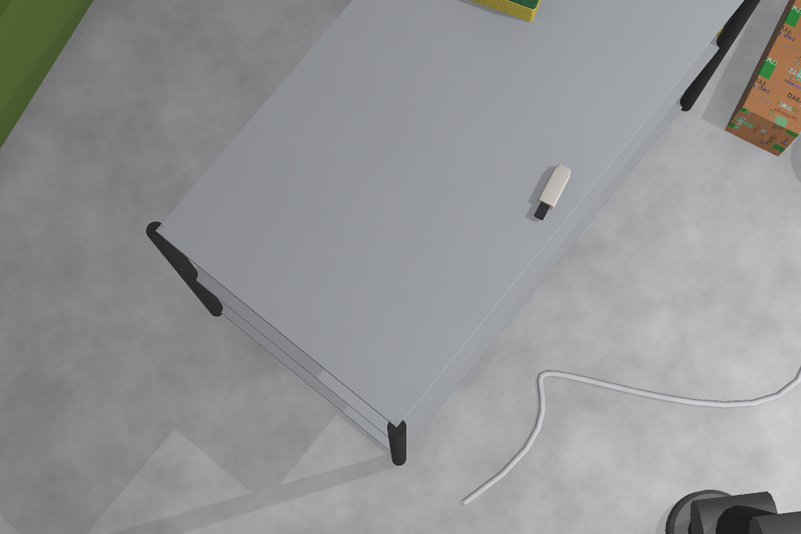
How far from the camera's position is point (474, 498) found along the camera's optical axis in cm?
165.2

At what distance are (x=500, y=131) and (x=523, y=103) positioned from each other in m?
0.029

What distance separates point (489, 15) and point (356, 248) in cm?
21.7

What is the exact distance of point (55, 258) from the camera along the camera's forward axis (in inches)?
66.95

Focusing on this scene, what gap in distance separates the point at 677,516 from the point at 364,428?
0.326 m

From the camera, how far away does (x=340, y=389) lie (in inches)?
57.47

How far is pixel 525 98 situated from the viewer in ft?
4.245

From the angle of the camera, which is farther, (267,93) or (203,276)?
(267,93)

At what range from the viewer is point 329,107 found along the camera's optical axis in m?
1.293

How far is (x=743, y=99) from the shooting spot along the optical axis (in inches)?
65.38

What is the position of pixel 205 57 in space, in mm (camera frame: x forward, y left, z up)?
(1738, 208, 224)

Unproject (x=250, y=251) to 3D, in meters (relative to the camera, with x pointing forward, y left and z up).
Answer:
(1.273, 0.117, 0.012)

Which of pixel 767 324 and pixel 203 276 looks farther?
pixel 767 324

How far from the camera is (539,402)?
1.668 meters

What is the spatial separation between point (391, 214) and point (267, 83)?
0.499 metres

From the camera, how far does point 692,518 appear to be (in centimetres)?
152.0

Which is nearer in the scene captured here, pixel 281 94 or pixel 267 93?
pixel 281 94
